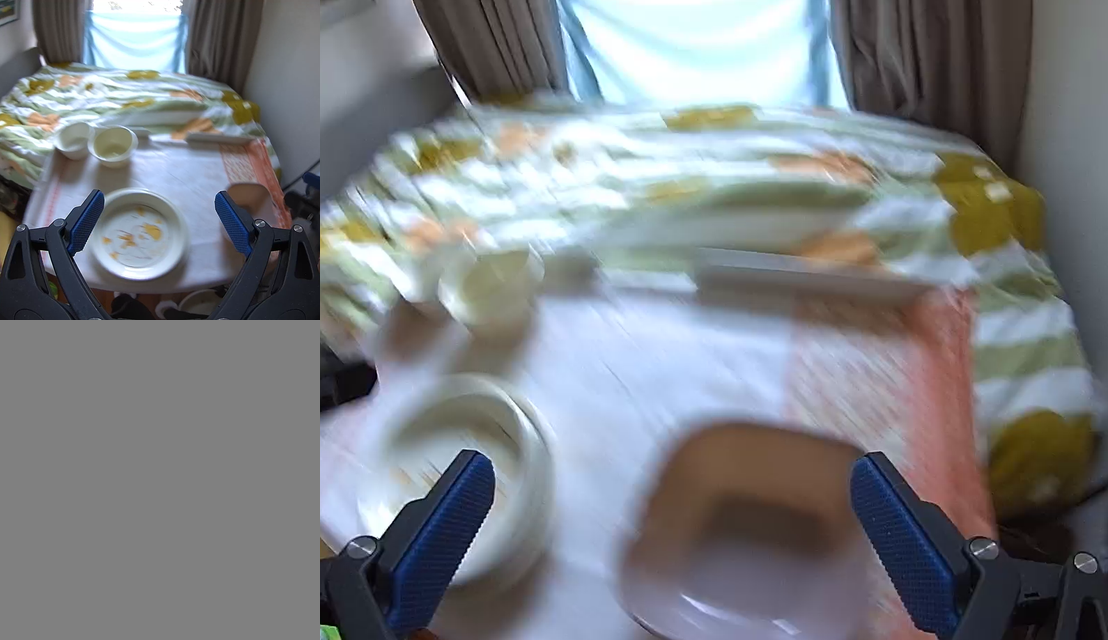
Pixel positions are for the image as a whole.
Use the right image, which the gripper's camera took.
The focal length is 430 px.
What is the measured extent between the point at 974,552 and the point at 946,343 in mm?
299

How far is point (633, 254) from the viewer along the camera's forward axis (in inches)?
29.98

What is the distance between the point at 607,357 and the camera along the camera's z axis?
382 mm

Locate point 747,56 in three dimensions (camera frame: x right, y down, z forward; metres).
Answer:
(0.140, -0.924, 1.298)

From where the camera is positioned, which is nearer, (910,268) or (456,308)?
(456,308)

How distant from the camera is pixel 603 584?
0.244m

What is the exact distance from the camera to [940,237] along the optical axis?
0.686 metres

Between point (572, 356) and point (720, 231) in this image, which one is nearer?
point (572, 356)

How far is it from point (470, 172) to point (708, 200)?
0.794 m

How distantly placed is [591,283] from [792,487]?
0.985 ft

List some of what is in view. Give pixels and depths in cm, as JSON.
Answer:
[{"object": "square bowl", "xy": [748, 546], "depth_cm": 25.8}]

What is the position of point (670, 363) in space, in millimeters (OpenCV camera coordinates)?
(-38, 38, 373)

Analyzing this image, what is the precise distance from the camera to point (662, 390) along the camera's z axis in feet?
1.163

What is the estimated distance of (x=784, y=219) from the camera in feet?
2.419

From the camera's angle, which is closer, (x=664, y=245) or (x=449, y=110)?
(x=664, y=245)

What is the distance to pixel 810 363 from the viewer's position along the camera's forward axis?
14.16 inches

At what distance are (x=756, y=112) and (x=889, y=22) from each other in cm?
50.6

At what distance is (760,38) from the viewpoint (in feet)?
4.077
